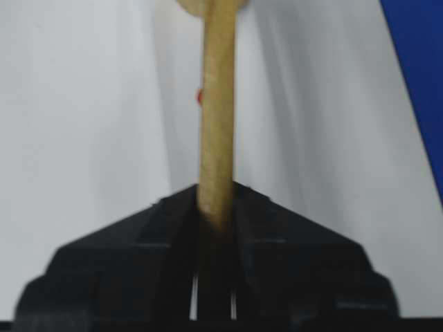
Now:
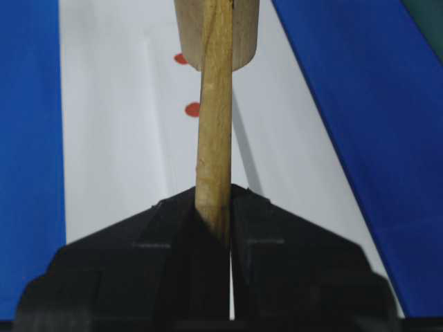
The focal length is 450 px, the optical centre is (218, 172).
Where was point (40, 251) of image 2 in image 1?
out of view
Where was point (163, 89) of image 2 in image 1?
[155, 51]
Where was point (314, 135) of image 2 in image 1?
[399, 143]
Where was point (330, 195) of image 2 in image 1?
[420, 258]
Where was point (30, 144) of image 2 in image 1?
out of view
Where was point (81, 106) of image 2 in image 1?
[11, 68]
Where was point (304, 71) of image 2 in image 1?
[385, 16]
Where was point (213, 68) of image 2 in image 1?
moved
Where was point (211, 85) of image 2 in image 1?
moved
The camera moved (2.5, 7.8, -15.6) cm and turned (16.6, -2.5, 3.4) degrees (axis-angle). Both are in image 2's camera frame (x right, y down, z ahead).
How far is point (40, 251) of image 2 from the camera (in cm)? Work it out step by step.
Same point in image 1: out of view, so can't triangulate
Estimated depth: about 31.9 cm
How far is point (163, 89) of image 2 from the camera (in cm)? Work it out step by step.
Same point in image 1: (155, 51)
Lens distortion: small
Without the rotation = (155, 51) rotated by (-16.6, 2.5, -3.4) degrees = (174, 188)
Disparity in y = 188 - 89 = 99 px
Pixels from centre = 188 - 172 = 16 px
Depth = (focal length * move down - pixels from centre * move ahead) / disparity = (450 * 7.8 - 16 * (-15.6)) / 99 = (3510 - (-249.6)) / 99 = 3759.6 / 99 = 38.0 cm
